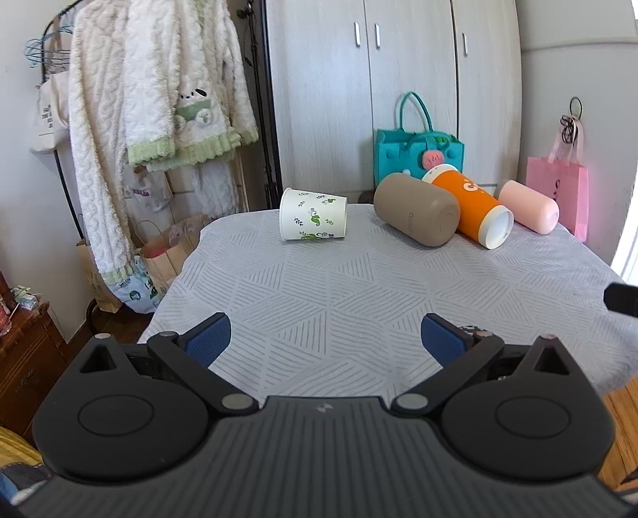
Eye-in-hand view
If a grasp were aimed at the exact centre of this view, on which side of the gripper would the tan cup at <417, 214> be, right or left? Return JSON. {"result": "right"}
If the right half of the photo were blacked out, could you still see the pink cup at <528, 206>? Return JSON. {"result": "no"}
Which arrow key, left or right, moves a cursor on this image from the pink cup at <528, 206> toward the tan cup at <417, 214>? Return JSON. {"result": "left"}
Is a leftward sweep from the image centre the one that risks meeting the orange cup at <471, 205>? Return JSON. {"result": "no"}
